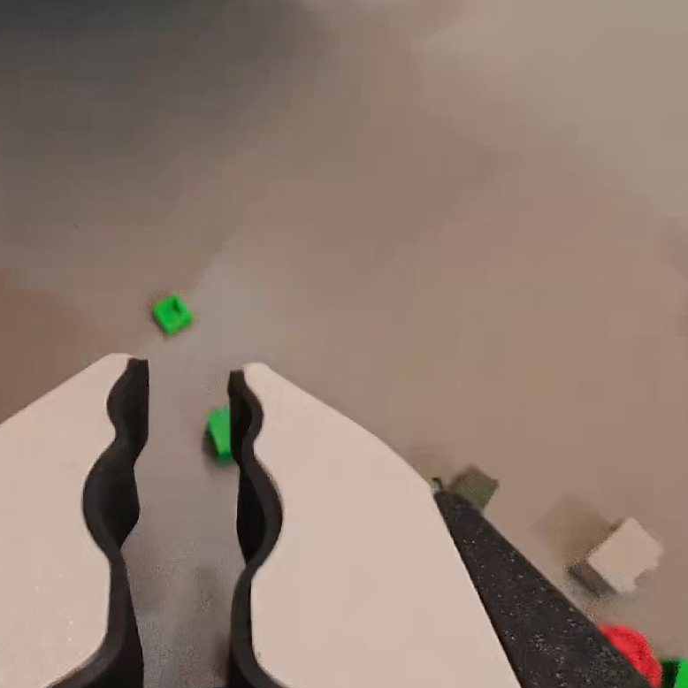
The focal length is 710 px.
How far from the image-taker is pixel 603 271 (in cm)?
22.2

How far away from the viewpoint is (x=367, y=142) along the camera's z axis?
22.6 centimetres

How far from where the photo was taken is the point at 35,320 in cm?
17.6

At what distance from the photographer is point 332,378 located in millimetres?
188

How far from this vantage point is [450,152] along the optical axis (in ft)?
0.758
